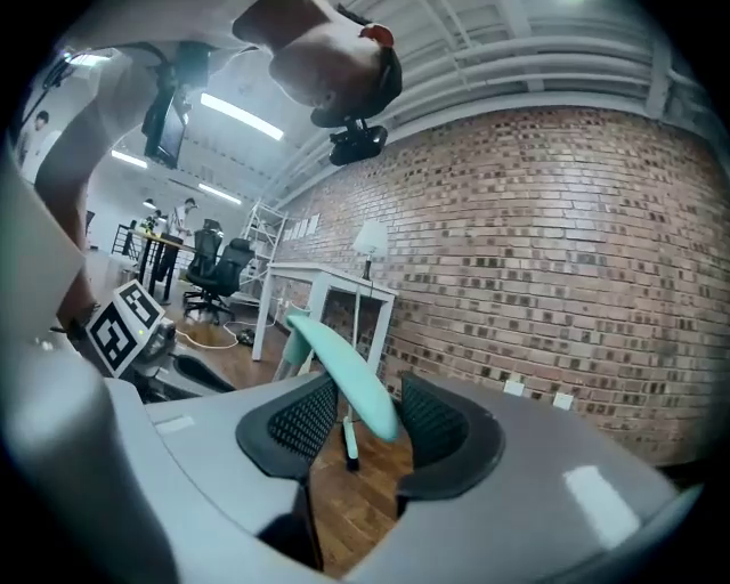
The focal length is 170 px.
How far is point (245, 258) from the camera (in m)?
2.016
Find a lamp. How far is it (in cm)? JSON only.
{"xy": [371, 242], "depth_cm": 94.2}
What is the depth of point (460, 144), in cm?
100.6
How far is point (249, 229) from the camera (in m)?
2.514
